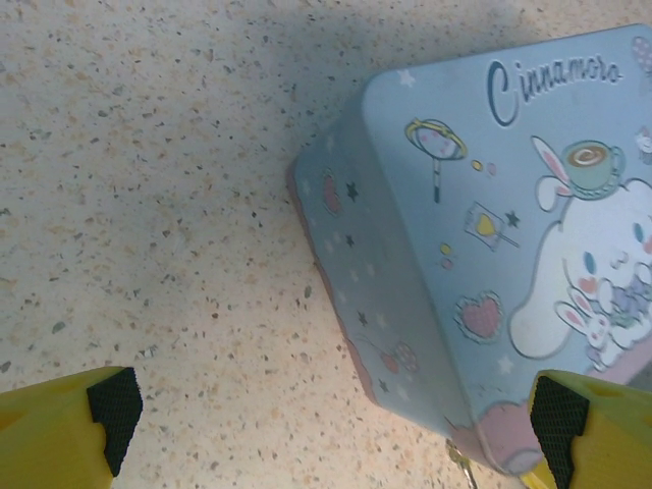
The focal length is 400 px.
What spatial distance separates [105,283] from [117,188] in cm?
3.7

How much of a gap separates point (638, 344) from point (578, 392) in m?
0.100

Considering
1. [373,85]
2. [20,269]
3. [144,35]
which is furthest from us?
[144,35]

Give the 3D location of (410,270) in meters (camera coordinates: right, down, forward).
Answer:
(0.025, 0.008, 0.118)

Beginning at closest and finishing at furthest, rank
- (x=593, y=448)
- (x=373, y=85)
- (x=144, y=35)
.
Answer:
(x=593, y=448) < (x=373, y=85) < (x=144, y=35)

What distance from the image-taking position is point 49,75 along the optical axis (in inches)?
5.83

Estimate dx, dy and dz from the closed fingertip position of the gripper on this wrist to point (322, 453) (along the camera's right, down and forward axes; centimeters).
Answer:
(-0.3, 5.7, 7.7)

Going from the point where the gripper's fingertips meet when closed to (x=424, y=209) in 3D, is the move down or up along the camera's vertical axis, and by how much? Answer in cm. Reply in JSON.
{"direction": "up", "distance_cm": 4.4}

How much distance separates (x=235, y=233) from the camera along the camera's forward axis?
0.168 m

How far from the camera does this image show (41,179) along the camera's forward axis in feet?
0.468

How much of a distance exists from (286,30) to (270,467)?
197 mm

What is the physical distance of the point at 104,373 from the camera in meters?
0.085

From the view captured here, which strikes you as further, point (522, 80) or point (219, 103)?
point (219, 103)

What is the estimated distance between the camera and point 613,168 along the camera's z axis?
15.5 cm

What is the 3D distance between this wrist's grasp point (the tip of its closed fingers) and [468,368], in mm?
46

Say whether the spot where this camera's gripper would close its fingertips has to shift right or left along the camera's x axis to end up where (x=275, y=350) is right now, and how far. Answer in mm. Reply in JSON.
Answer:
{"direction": "left", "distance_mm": 23}

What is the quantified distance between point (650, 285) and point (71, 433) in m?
0.195

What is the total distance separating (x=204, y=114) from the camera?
170 mm

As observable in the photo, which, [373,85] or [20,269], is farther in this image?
[20,269]

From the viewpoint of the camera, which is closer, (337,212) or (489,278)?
(489,278)

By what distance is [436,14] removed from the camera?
232 millimetres

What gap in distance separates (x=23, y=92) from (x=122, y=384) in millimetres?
123

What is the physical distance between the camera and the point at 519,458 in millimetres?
118

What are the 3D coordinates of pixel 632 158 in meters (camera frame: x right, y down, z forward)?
(0.125, -0.035, 0.160)

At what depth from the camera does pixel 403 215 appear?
11.4 cm

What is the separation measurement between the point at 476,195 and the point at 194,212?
10.8 cm

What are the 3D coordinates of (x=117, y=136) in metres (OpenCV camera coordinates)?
(-0.082, -0.042, 0.155)
